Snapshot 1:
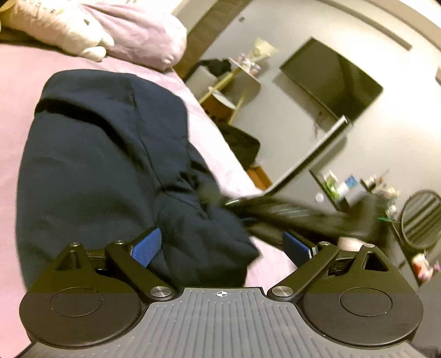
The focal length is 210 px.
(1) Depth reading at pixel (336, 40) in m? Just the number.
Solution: 1.47
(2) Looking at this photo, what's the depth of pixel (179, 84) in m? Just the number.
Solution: 0.79
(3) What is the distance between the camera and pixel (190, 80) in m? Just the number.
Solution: 2.27
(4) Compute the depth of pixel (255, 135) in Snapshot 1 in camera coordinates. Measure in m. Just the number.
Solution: 2.12
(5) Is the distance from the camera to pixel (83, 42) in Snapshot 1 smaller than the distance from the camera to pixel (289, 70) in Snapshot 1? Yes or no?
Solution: yes
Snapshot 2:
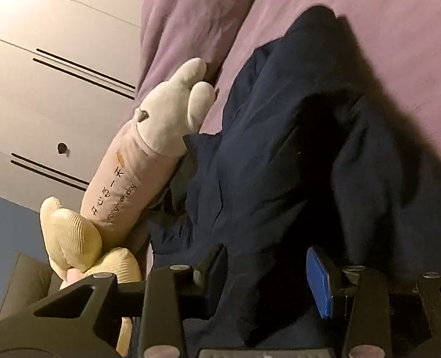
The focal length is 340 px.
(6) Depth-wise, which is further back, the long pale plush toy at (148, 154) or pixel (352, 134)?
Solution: long pale plush toy at (148, 154)
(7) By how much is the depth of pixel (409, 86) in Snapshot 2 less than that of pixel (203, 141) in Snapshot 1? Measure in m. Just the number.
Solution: 0.38
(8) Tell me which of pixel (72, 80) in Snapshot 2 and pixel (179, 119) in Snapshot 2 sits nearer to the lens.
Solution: pixel (179, 119) in Snapshot 2
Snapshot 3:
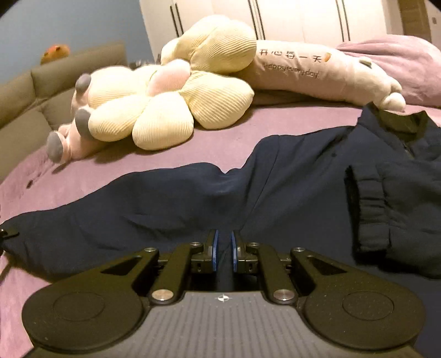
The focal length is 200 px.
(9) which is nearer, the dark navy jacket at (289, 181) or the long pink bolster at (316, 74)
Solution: dark navy jacket
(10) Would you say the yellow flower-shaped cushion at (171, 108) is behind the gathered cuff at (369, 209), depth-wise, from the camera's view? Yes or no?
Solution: yes
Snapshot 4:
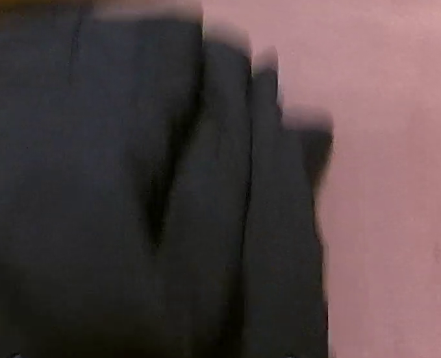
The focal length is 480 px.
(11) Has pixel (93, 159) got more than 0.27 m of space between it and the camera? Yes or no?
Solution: no
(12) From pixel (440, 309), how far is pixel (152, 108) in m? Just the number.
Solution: 0.18
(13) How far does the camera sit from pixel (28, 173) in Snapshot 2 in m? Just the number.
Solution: 2.34
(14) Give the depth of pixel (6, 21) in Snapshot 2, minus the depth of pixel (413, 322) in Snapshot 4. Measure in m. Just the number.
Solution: 1.52
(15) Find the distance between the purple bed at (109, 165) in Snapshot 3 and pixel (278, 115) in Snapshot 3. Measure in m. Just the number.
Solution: 0.41
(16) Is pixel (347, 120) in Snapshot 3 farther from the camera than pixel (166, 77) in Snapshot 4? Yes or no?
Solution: yes
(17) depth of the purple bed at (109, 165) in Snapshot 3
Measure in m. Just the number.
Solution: 0.43
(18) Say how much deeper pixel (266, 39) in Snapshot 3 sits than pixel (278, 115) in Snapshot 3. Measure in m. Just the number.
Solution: 1.06
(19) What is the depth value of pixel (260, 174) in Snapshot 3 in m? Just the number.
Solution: 0.20
